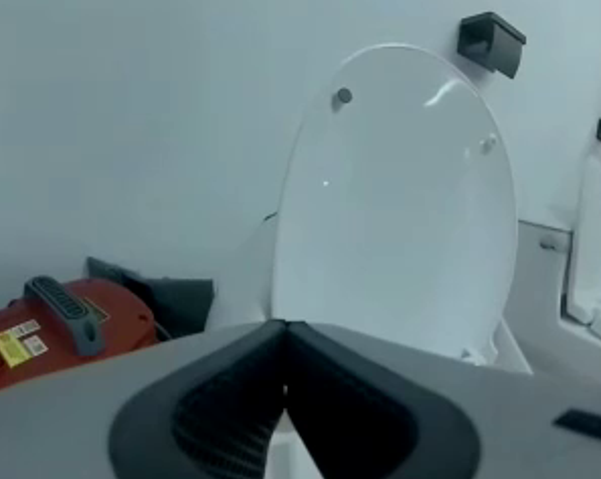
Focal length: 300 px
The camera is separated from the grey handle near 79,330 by 10.9 inches.
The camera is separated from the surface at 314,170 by 10.3 inches.
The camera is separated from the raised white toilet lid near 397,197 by 12.6 inches.
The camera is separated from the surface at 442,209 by 14.0 inches.
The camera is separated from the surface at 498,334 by 16.5 inches.
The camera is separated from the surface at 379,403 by 2.7 inches.
